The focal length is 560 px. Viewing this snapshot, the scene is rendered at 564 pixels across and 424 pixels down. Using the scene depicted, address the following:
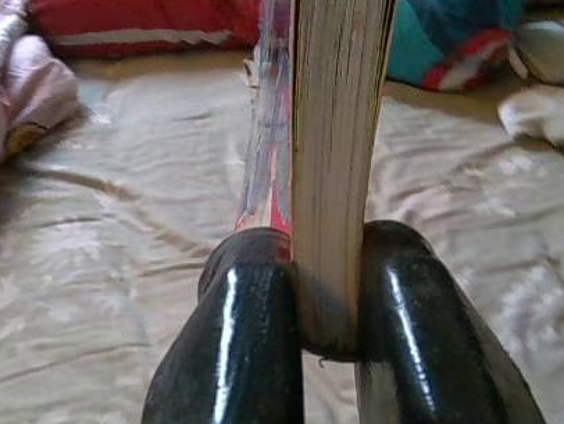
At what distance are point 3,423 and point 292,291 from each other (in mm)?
482

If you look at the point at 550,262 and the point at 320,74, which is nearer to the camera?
the point at 320,74

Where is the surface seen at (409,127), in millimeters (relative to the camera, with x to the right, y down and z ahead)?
(182, -121, 798)

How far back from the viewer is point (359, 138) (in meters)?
0.072

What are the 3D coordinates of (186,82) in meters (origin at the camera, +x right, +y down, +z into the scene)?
(-0.162, -0.217, 0.950)

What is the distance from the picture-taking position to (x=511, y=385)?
0.204 feet

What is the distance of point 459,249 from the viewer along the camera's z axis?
590 millimetres

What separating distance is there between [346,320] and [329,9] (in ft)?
0.138

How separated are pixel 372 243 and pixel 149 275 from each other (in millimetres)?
543

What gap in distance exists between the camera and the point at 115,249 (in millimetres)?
633

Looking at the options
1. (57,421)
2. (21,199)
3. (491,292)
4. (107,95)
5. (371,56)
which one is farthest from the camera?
(107,95)

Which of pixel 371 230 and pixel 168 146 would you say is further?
pixel 168 146

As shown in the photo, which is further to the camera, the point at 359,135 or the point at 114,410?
the point at 114,410

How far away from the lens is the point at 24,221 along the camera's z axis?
690mm

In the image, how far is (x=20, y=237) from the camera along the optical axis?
665 millimetres

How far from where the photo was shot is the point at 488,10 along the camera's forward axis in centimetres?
76.7

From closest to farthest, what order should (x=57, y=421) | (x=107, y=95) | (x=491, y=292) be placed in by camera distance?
1. (x=57, y=421)
2. (x=491, y=292)
3. (x=107, y=95)

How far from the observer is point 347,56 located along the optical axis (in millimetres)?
70

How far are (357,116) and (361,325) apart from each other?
2.9 cm

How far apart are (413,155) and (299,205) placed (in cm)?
69.4

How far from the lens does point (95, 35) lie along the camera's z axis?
1025 millimetres

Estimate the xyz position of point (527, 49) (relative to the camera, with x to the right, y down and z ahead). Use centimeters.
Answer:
(38.0, -25.2, 85.7)
